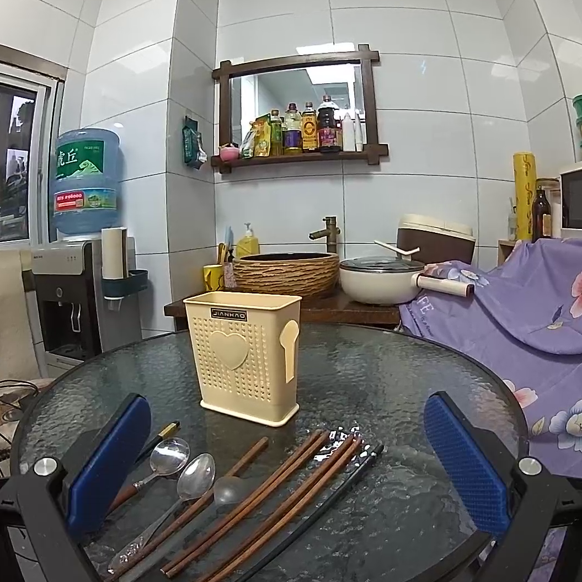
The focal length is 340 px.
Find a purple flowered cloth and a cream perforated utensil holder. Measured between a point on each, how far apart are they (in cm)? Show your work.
Purple flowered cloth: pixel (568, 341), depth ≈ 56.7 cm
Cream perforated utensil holder: pixel (244, 336), depth ≈ 39.8 cm
Offset across the image ≈ 69.5 cm
Depth offset = 56.7 − 39.8 = 16.9 cm
Straight-line distance = √(offset across the image² + depth offset²) = √(69.5² + 16.9²) = 71.5 cm
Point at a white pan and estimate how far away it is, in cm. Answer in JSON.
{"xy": [378, 279], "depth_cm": 98.2}
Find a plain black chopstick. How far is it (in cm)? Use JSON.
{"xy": [360, 470], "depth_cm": 30.9}
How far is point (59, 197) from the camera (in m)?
0.977
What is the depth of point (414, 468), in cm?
30.4
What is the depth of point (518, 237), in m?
1.090
